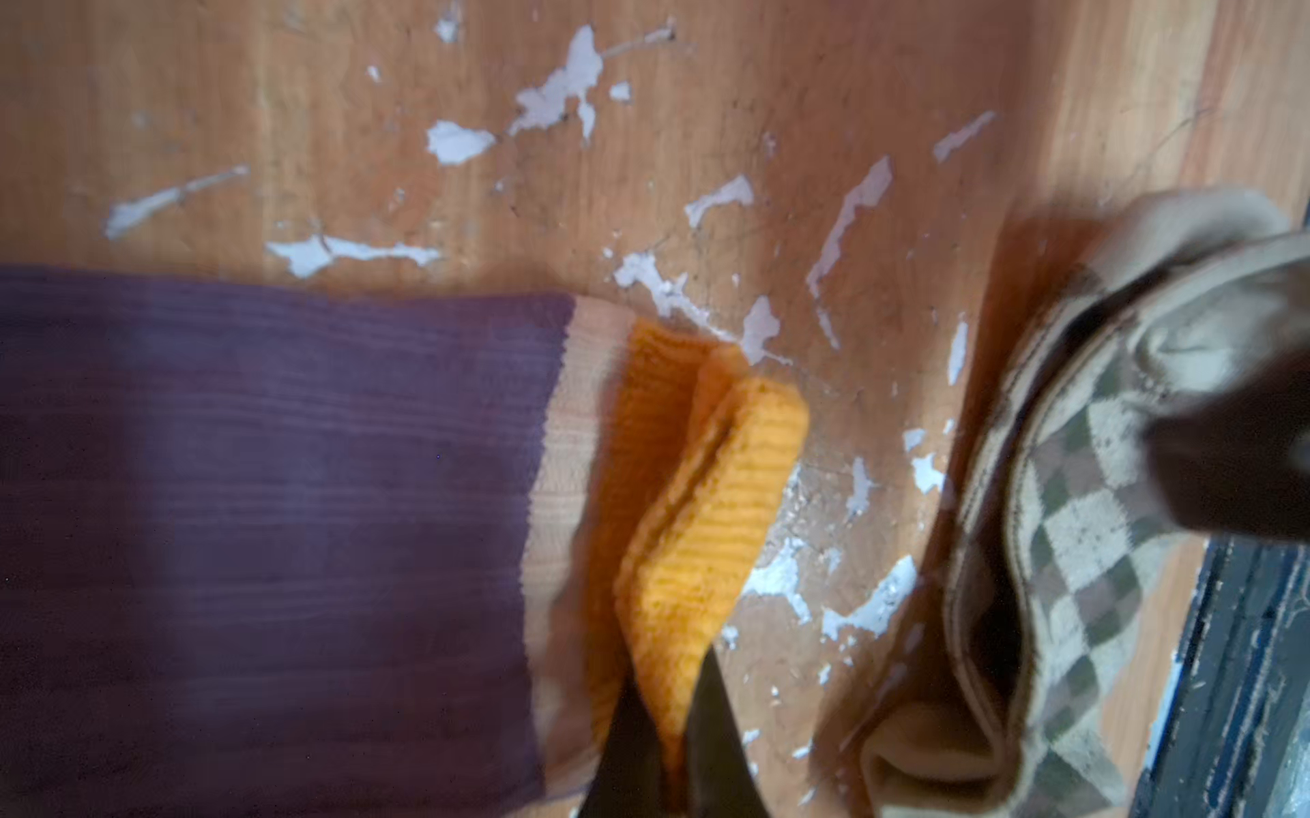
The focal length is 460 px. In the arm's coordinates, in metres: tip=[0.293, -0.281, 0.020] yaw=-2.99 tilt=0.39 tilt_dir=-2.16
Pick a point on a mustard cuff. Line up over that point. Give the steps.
Mustard cuff: at (714, 489)
Going straight down, the gripper lands at: (650, 628)
Offset right in the image ~ 0.003 m
Offset up in the image ~ 0.041 m
Image right, in the arm's axes = (cos(yaw), sin(yaw)) = (cos(-2.99), sin(-2.99)) = (-0.989, -0.151)
Image up, in the arm's axes = (-sin(yaw), cos(yaw)) = (0.151, -0.989)
Move = offset right * image right + offset up * image up = 0.003 * (-0.989, -0.151) + 0.041 * (0.151, -0.989) = (0.003, -0.041) m
Goal = tip + move = (0.293, -0.281) + (0.003, -0.041) = (0.296, -0.322) m
Length of the move = sqrt(0.003**2 + (-0.041)**2) = 0.041 m
Lined up before moving (within 0.02 m)? 0.041 >= 0.02, so no
